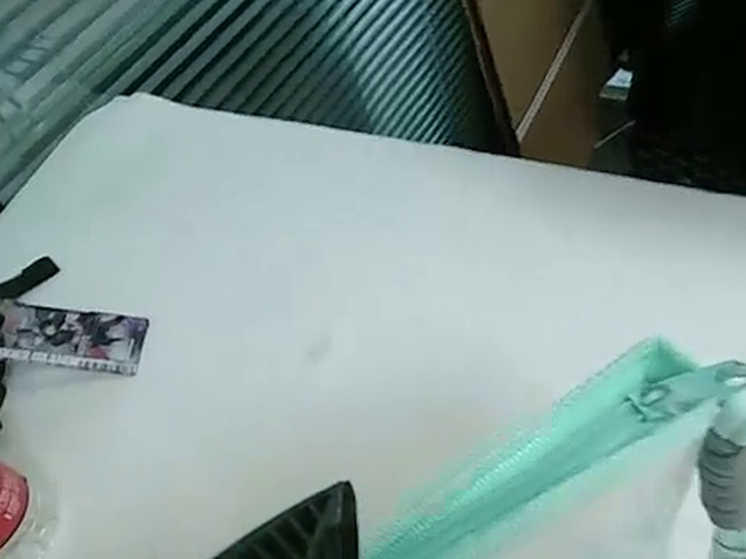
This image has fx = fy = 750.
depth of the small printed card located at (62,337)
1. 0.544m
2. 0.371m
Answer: 1
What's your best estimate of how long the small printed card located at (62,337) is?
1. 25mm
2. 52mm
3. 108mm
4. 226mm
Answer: 3
